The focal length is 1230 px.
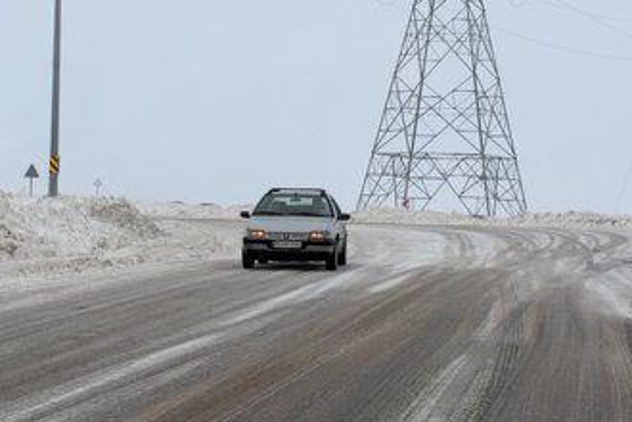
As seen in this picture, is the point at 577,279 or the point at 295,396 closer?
the point at 295,396

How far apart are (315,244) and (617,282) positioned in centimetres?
573

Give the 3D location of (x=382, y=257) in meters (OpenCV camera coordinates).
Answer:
(1.46, 1.03, 27.32)

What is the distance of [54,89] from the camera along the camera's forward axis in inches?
1205

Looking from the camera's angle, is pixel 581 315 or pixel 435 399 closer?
pixel 435 399

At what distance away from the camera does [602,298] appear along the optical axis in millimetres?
18567

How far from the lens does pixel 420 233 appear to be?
37.0m

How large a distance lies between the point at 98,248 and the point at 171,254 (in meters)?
1.63

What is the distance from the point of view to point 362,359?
11529mm

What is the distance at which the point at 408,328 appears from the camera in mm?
14052

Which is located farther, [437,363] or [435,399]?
[437,363]

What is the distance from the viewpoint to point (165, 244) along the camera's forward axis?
31.0m

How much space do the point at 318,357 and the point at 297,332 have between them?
1921 mm

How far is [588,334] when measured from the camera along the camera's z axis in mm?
13974

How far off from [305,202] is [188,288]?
7.04 meters

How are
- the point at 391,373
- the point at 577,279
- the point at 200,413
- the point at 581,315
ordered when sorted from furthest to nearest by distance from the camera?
the point at 577,279, the point at 581,315, the point at 391,373, the point at 200,413

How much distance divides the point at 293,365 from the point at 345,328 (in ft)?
9.54

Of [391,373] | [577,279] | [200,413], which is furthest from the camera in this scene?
[577,279]

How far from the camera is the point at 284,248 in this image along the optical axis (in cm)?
2372

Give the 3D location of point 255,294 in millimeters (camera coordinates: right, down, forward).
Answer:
(-890, 1227, 18274)

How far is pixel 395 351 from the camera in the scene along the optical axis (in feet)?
39.7

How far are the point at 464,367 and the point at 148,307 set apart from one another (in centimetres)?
588

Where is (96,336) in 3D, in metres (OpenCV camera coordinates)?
(-2.28, 1.30, 12.93)
